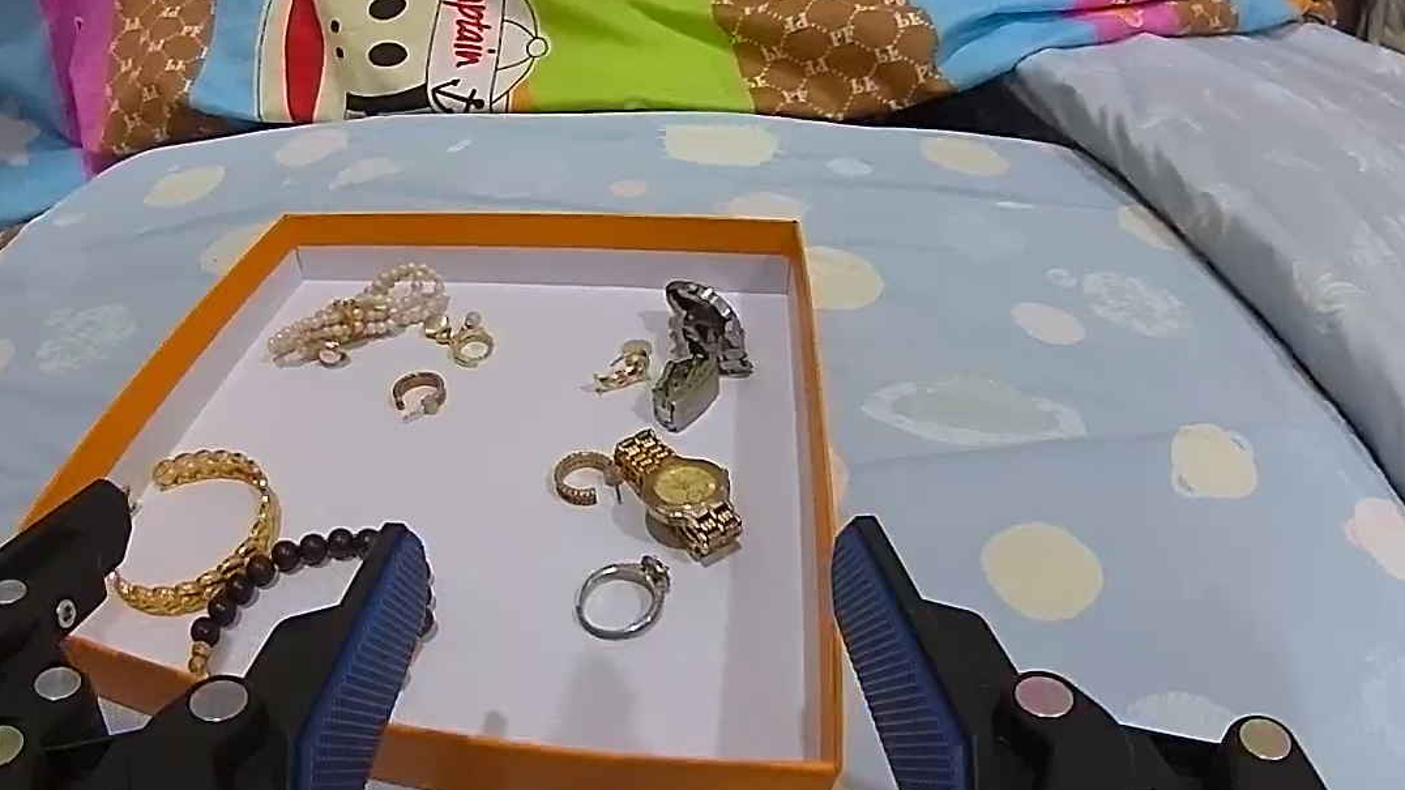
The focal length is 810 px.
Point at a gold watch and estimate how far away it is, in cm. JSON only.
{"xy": [686, 495], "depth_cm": 20.4}
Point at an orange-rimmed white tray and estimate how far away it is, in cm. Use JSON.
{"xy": [707, 718], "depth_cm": 16.6}
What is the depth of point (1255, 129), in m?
0.37
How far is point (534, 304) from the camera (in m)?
0.30
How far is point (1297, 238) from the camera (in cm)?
27.3
